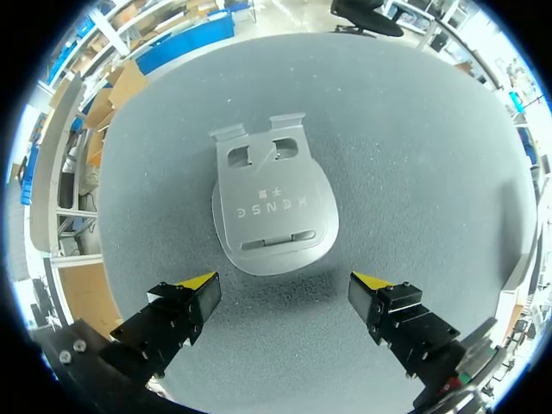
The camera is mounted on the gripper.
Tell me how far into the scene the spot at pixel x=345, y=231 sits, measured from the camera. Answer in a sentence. The photo places the spot at pixel x=345, y=231 at a depth of 4.9 in.
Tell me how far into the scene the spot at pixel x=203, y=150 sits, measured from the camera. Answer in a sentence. The photo places the spot at pixel x=203, y=150 at a depth of 5.1 in.
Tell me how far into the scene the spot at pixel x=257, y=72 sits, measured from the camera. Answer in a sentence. The photo places the spot at pixel x=257, y=72 at a depth of 5.5 in.
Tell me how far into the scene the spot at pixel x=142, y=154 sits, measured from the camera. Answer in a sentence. The photo places the spot at pixel x=142, y=154 at a depth of 5.2 in.
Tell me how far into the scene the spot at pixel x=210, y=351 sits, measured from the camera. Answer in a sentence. The photo places the spot at pixel x=210, y=351 at a depth of 4.5 in.
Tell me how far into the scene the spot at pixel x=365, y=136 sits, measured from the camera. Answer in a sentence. The photo places the spot at pixel x=365, y=136 at a depth of 5.2 in.
